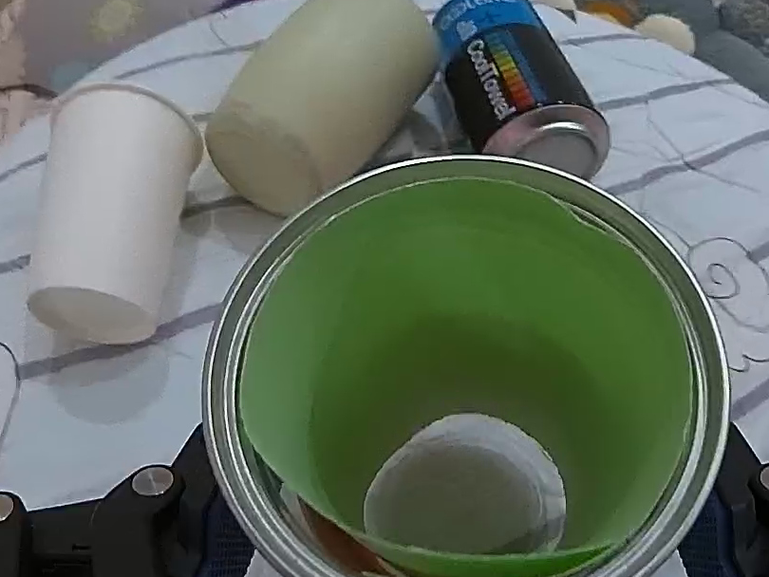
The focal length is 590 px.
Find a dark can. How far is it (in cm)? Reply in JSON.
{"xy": [519, 99], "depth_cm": 24.3}
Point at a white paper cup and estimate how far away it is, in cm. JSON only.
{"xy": [123, 155], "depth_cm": 19.4}
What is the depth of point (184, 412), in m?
0.187
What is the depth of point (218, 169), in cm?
24.6
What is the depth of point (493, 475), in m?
0.117
